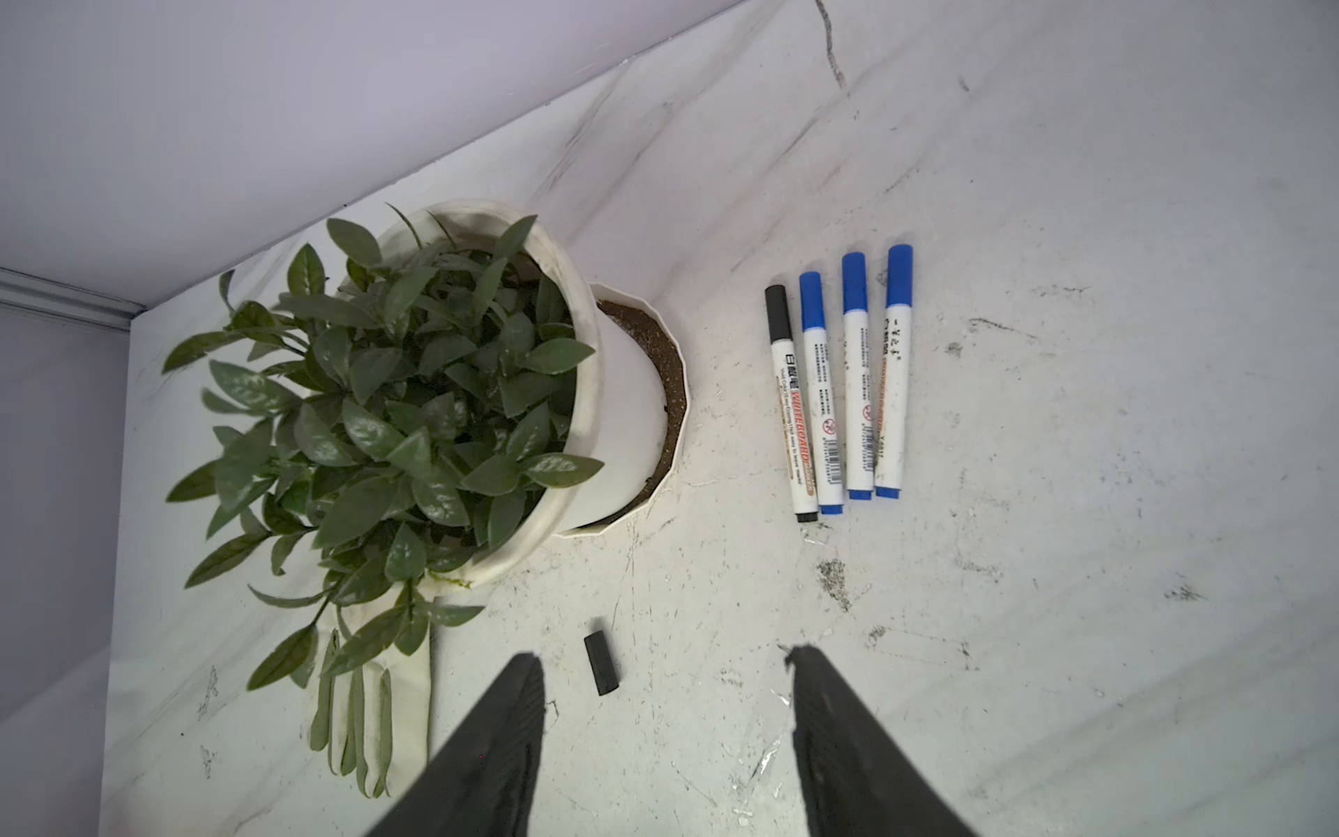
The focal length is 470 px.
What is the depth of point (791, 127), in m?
0.32
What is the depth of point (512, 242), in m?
0.20
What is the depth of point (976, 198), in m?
0.27
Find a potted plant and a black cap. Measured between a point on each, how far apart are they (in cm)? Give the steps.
Potted plant: pixel (448, 399), depth ≈ 16.1 cm
Black cap: pixel (778, 309), depth ≈ 29.2 cm
Difference in the image plane ≈ 15.6 cm
Depth difference = 29.2 - 16.1 = 13.1 cm
Straight-line distance = √(difference in the image plane² + depth difference²) = √(15.6² + 13.1²) = 20.4 cm
